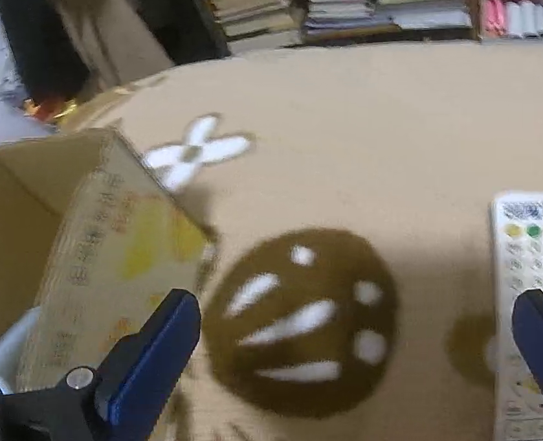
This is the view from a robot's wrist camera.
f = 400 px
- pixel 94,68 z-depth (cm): 96.6
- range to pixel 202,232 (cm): 27.0
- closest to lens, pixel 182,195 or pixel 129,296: pixel 129,296
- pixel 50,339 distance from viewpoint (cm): 14.0
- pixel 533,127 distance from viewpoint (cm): 22.1
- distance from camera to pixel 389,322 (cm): 19.4
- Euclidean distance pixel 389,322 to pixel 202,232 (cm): 13.8
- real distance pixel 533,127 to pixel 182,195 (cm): 25.8
